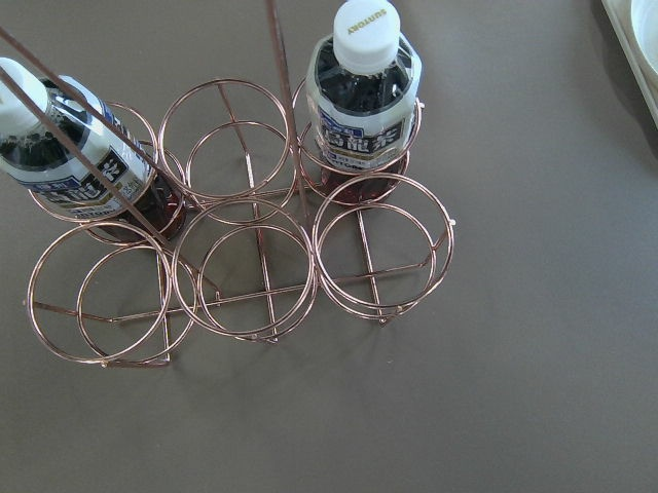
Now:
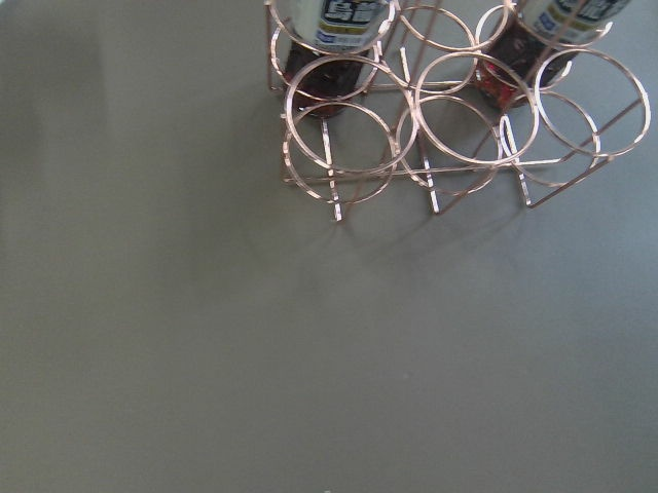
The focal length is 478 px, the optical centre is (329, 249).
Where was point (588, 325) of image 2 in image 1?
[450, 460]
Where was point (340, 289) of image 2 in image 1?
[167, 437]
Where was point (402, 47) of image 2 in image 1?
[245, 155]
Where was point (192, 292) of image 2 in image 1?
[14, 451]
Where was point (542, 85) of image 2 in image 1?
[375, 195]
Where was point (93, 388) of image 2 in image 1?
out of view
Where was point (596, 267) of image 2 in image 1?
[462, 389]
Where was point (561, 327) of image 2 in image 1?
[417, 465]
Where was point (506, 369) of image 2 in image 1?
out of view
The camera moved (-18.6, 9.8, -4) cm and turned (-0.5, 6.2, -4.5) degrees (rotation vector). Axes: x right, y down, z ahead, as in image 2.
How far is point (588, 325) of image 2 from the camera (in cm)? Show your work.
Match in image 1: (450, 460)
Lens distortion: small
Without the rotation = (450, 460) rotated by (0.5, -6.2, 4.5) degrees = (380, 458)
Parallax in x = 380 - 588 = -208 px
Pixels from centre = 380 - 329 = 51 px
Depth = (focal length * move right - pixels from centre * move ahead) / parallax = (478 * (-18.6) - 51 * (-4)) / (-208) = (-8890.8 - (-204)) / (-208) = -8686.8 / (-208) = 41.8 cm
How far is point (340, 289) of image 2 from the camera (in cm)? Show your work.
Match in image 1: (167, 437)
Lens distortion: small
Without the rotation = (167, 437) rotated by (0.5, -6.2, 4.5) degrees = (93, 425)
Parallax in x = 93 - 340 = -247 px
Pixels from centre = 93 - 329 = -236 px
Depth = (focal length * move right - pixels from centre * move ahead) / parallax = (478 * (-18.6) - (-236) * (-4)) / (-247) = (-8890.8 - 944) / (-247) = -9834.8 / (-247) = 39.8 cm
